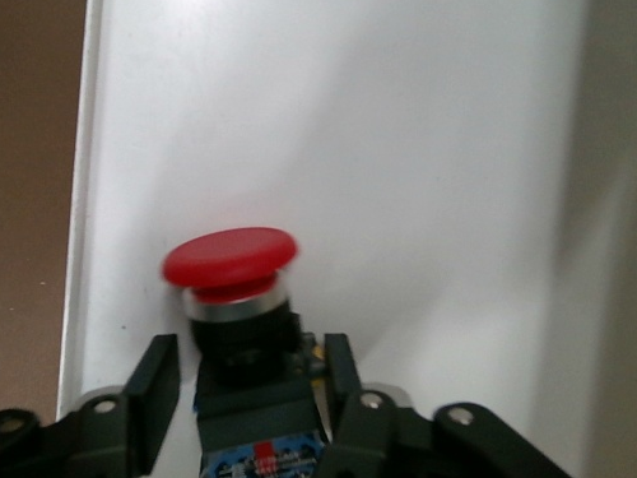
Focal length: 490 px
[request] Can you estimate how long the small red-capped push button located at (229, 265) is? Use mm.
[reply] 39 millimeters.
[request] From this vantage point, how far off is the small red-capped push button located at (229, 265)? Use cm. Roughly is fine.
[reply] 14 centimeters.
